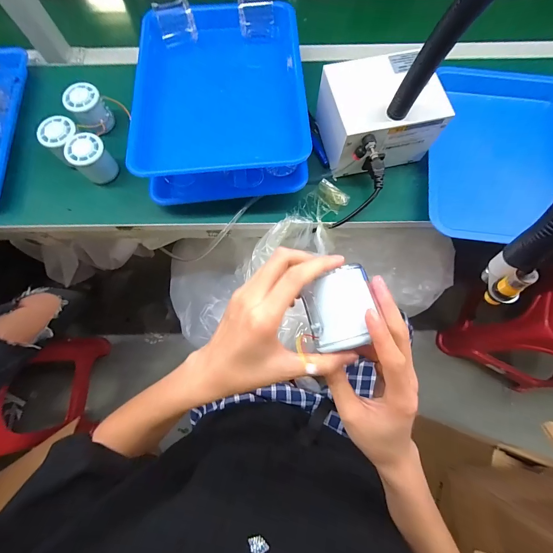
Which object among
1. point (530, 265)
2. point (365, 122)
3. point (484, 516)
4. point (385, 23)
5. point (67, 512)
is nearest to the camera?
point (67, 512)

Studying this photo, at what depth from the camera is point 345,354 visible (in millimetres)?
211

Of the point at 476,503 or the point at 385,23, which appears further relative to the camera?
the point at 385,23

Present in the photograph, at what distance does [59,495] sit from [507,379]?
4.237ft

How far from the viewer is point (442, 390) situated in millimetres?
1092

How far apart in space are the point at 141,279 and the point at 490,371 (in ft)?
4.499

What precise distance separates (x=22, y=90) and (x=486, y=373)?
150.7 centimetres

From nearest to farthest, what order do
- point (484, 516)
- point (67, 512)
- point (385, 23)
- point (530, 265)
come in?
point (67, 512)
point (530, 265)
point (484, 516)
point (385, 23)

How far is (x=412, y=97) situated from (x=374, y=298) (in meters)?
0.297

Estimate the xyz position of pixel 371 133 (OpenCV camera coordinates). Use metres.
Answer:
(0.133, -0.199, 0.392)

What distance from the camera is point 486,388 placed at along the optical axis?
41.08 inches

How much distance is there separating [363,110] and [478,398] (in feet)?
3.662

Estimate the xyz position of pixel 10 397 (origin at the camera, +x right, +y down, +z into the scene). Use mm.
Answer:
(-964, 437, 1033)

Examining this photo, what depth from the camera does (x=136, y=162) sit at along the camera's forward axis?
1.252 ft

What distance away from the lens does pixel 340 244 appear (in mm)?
518

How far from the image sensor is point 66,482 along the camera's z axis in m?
0.231

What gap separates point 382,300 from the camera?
223 millimetres

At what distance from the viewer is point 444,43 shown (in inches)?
11.48

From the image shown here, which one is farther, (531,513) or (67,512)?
(531,513)

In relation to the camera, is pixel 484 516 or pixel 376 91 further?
pixel 484 516

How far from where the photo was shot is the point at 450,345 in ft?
3.489

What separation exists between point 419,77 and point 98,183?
0.487 metres

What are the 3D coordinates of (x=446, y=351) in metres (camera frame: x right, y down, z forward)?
(0.644, 0.282, 1.081)
